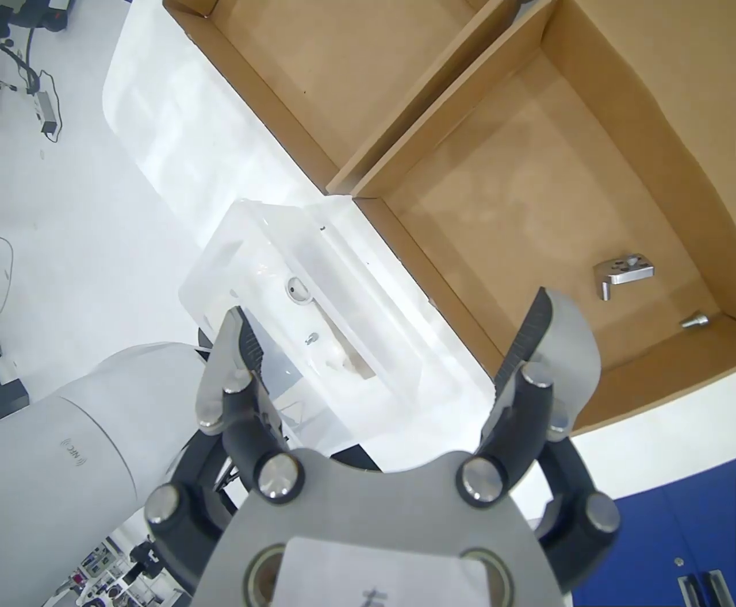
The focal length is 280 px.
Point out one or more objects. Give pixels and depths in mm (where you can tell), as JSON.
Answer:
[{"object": "grey metal bracket", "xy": [624, 273], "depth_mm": 241}, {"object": "small bolt", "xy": [696, 321]}]

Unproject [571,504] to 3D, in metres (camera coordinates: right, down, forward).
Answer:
(0.049, 0.054, 0.067)

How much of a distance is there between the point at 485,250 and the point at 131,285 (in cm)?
218.9

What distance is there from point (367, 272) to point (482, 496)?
317mm

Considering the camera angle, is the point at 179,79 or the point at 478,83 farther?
the point at 179,79

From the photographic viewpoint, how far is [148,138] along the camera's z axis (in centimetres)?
41.1

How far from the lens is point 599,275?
26.1 centimetres

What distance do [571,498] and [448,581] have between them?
46mm

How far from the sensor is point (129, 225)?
1493mm

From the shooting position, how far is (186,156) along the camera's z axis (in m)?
0.400

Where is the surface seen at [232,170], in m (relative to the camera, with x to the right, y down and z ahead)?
(-0.211, -0.174, 0.384)

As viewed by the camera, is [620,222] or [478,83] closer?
[478,83]

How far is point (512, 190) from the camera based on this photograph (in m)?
0.272

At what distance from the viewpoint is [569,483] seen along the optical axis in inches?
2.79

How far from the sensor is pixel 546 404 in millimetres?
73

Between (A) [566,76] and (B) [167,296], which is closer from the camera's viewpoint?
(A) [566,76]

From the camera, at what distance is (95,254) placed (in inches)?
67.22

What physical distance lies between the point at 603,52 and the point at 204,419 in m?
0.315
